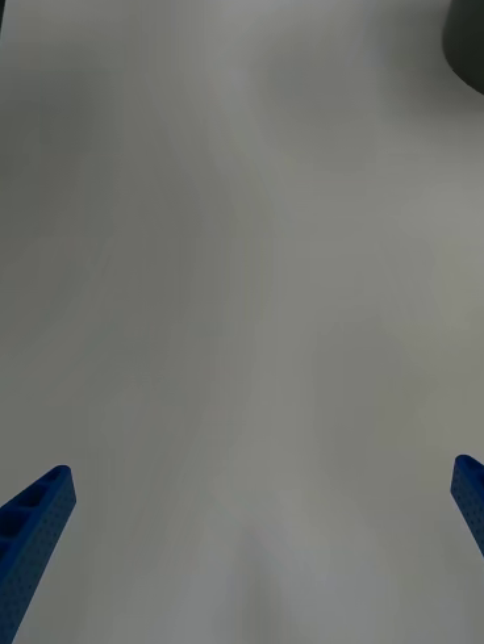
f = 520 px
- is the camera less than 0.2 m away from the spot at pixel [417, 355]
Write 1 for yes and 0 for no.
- 0
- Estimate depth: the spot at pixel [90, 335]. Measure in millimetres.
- 358 mm
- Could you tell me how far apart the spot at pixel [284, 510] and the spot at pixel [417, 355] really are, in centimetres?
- 14.2 cm
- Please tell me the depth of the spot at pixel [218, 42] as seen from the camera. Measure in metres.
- 0.495 m
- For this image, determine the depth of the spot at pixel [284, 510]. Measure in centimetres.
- 31.5 cm
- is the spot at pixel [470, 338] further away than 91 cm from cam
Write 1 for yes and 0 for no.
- 0
